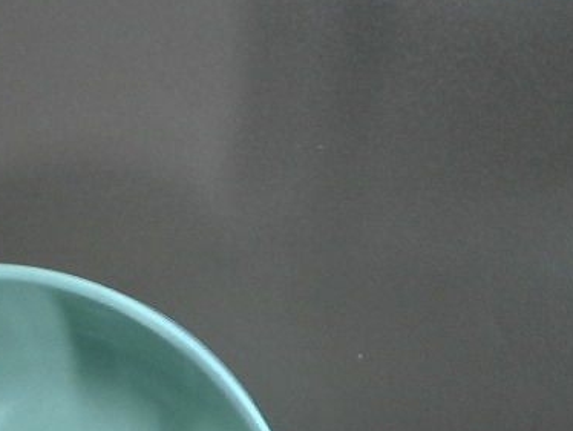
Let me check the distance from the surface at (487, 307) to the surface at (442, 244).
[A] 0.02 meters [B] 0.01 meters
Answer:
A
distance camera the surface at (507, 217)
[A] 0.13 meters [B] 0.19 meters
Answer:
B
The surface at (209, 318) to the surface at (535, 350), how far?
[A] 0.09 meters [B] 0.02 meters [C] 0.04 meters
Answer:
A
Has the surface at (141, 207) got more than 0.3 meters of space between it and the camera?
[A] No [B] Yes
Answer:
A
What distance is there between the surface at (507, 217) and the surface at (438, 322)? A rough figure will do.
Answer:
0.03 meters.
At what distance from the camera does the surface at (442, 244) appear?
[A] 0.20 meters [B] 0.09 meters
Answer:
A
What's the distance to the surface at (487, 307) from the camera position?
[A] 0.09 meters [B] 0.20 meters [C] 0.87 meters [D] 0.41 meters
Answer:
B
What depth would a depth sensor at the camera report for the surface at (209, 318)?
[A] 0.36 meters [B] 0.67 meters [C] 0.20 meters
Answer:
C
